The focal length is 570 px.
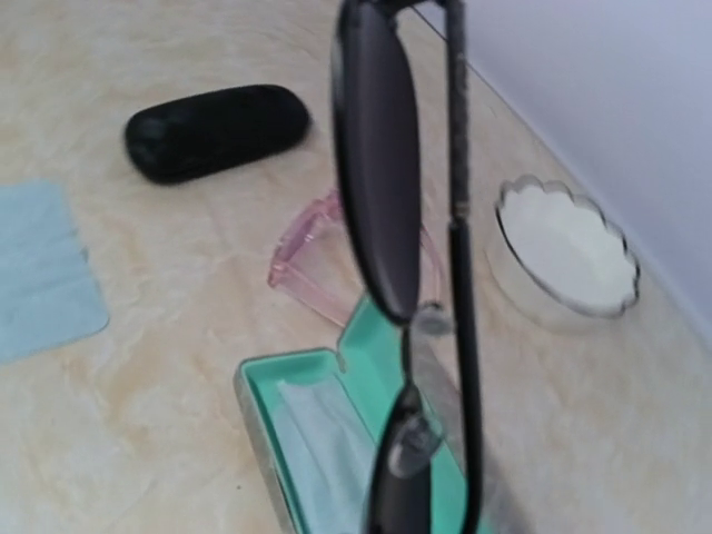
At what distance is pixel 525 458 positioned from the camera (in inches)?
14.19

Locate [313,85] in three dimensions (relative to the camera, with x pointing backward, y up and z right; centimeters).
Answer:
(-55.7, 18.4, -3.8)

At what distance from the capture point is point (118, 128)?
434mm

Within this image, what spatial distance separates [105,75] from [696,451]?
60.5 centimetres

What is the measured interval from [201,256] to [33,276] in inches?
4.37

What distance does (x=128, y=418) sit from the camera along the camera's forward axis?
295 millimetres

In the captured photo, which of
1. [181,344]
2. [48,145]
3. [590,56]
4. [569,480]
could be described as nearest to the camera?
[181,344]

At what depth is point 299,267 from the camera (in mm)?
401

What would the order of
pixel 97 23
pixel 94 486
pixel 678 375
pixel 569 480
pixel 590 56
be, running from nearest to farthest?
1. pixel 94 486
2. pixel 569 480
3. pixel 678 375
4. pixel 97 23
5. pixel 590 56

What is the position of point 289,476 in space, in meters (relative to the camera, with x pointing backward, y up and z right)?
(-0.296, -0.114, -0.033)

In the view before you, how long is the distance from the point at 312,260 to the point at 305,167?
0.102 metres

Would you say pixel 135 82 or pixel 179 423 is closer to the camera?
pixel 179 423

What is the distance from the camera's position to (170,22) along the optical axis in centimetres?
55.9

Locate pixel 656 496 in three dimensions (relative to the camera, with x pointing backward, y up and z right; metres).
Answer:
(-0.373, -0.170, 0.227)

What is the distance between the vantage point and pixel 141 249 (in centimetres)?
36.8

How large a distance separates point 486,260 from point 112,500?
33.6 cm

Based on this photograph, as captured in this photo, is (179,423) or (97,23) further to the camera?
(97,23)

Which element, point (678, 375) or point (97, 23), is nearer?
point (678, 375)

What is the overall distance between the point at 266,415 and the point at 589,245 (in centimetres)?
33.6

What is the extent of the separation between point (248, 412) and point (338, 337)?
90 mm

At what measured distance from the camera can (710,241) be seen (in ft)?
1.692

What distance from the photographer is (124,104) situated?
0.455m

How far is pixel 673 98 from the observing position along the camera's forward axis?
51.5 centimetres
